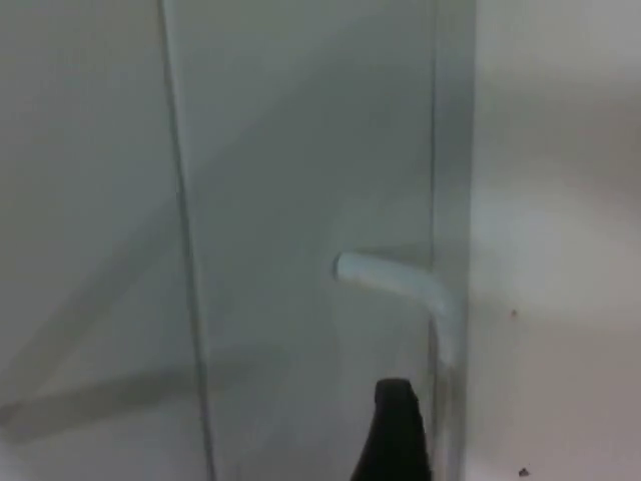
Can you tell how far the surface at (461, 442) is from the camera? about 0.196 m
Can you tell how far the surface at (574, 428) is from the camera? about 0.169 m
Can you tell how far the surface at (576, 299) is from the camera? about 0.159 m
Can you tell how far the surface at (490, 251) is from the camera? about 0.172 m
Can you tell how far the surface at (582, 371) is from the camera? about 0.163 m
